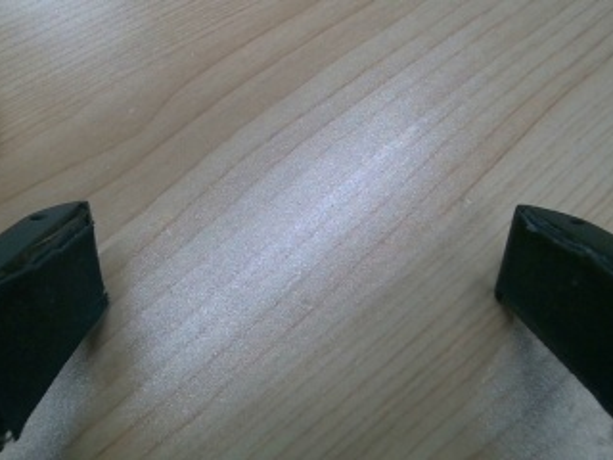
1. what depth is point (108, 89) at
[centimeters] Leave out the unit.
11.3
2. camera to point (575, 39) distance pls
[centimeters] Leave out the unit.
13.6
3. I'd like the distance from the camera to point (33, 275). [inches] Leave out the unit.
2.4
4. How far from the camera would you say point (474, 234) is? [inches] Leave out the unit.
4.2
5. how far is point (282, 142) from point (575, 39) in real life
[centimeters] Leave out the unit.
10.0
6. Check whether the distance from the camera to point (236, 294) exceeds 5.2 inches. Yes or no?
no
